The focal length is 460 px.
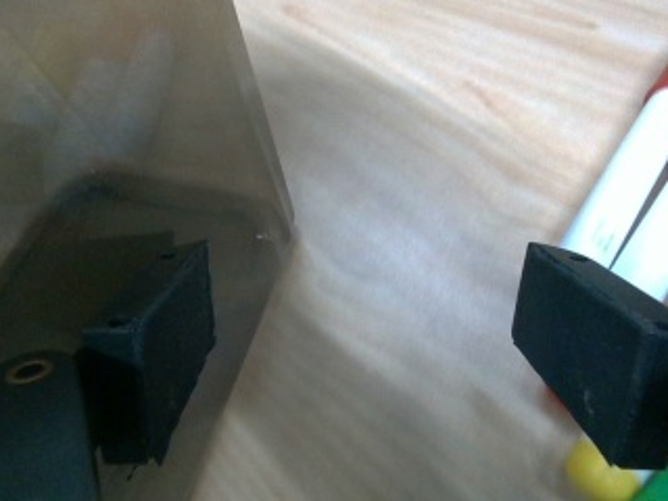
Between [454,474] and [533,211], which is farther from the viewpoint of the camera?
[533,211]

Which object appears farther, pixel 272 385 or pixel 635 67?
pixel 635 67

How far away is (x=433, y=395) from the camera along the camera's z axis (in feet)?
0.44

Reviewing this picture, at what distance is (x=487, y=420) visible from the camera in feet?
0.42

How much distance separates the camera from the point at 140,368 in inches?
2.58

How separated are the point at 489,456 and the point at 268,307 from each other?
0.267ft

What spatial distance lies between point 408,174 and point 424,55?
0.229 feet

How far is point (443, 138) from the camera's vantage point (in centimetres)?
18.3

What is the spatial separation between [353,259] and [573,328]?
0.283ft

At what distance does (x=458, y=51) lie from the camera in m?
0.21

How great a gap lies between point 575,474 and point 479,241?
74 millimetres

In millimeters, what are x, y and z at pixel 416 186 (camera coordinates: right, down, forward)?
(31, -24, 173)

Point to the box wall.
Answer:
[65,157]

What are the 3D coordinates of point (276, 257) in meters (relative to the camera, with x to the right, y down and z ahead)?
(-0.021, 0.003, 0.167)

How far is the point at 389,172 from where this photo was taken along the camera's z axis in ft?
0.58

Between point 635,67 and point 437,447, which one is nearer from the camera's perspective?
point 437,447

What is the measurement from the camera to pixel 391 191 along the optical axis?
174mm

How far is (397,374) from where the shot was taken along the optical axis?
139mm
